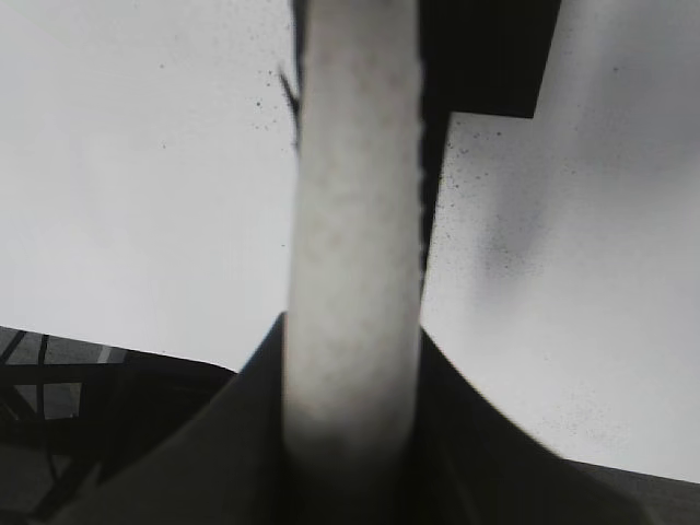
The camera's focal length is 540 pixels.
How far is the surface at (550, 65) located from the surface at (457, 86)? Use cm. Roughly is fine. ~3 centimetres
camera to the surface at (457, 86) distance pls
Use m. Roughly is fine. ~0.18 metres
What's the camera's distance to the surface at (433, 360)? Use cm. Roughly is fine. ~10 centimetres
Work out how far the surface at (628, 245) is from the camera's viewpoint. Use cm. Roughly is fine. ~21 centimetres
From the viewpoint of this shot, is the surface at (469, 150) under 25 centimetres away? yes
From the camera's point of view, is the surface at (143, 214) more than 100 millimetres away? yes
